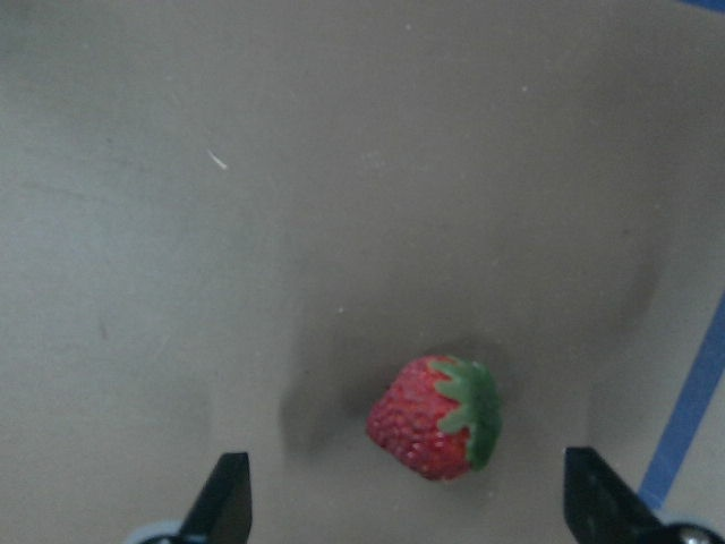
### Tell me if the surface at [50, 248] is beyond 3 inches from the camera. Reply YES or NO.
YES

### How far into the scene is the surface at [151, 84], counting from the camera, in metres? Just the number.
0.132

